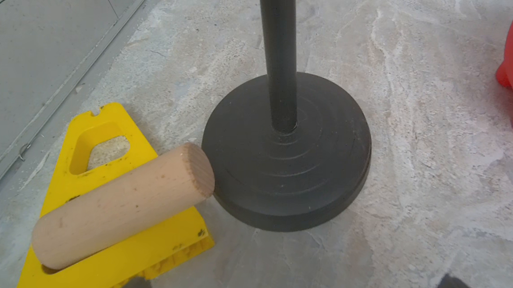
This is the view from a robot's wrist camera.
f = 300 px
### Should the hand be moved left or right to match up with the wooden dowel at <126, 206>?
left

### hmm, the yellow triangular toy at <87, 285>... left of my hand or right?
left

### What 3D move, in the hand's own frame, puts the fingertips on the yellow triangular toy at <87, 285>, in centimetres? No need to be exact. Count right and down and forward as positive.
-10, 4, 3

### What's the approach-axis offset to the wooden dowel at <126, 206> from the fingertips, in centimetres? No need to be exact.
5

